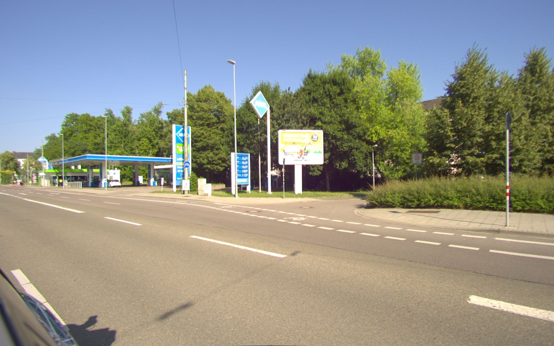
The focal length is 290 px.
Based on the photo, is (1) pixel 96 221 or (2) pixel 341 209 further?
(2) pixel 341 209

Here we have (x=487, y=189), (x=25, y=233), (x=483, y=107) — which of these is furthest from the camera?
(x=483, y=107)

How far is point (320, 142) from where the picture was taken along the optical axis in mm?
24504

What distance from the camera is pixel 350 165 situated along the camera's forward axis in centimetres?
2690

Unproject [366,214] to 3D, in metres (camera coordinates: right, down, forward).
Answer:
(4.29, 1.89, 13.21)

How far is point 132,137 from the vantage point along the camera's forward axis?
79.4 metres

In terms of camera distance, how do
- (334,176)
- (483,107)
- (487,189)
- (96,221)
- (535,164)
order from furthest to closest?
1. (334,176)
2. (535,164)
3. (483,107)
4. (487,189)
5. (96,221)

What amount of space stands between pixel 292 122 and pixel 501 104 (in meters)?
14.6

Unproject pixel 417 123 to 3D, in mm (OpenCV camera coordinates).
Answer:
(14670, -4809, 29194)

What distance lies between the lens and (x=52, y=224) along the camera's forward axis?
32.9ft

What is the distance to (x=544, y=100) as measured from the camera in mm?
19164

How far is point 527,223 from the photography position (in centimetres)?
872

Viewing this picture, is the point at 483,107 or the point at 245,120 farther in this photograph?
the point at 245,120

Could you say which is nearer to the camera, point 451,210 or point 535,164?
point 451,210

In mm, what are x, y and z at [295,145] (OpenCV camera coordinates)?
(1902, -2203, 24207)

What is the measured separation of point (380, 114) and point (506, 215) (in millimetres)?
17790

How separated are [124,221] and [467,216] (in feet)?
40.9

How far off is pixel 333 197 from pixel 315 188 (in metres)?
14.7

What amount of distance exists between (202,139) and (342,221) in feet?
113

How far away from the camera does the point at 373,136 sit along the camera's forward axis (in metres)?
27.3

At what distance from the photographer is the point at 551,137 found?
60.8 feet

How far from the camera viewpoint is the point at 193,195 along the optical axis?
25.7 meters

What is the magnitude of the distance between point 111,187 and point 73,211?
43.5 m
